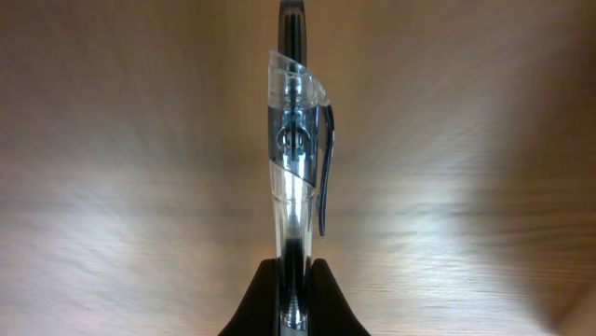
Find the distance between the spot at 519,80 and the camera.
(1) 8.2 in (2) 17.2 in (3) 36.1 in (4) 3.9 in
4

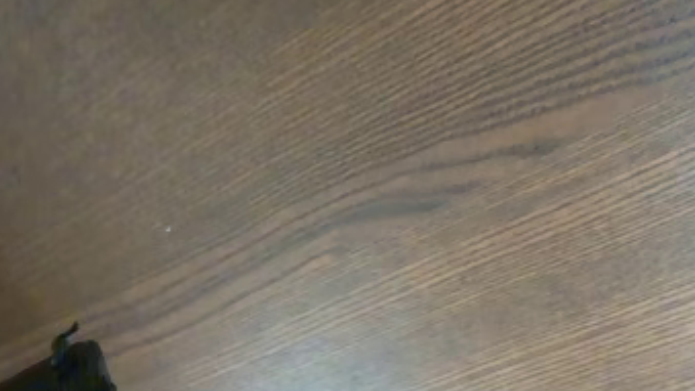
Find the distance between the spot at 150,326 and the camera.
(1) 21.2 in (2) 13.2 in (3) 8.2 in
2

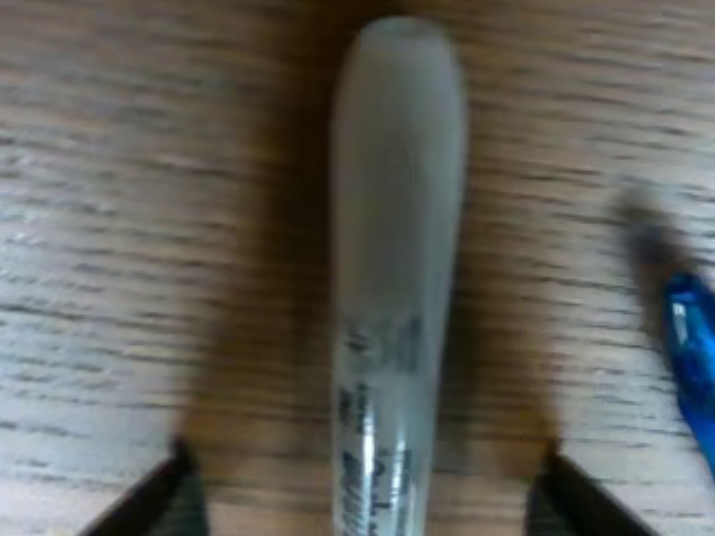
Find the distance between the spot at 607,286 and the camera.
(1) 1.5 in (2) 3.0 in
2

